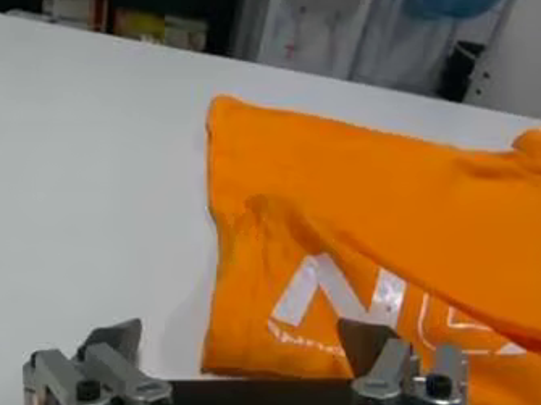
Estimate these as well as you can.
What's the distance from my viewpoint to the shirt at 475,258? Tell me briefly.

Approximately 363mm.

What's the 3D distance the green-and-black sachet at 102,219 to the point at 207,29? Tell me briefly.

This image doesn't seem to have a green-and-black sachet in it.

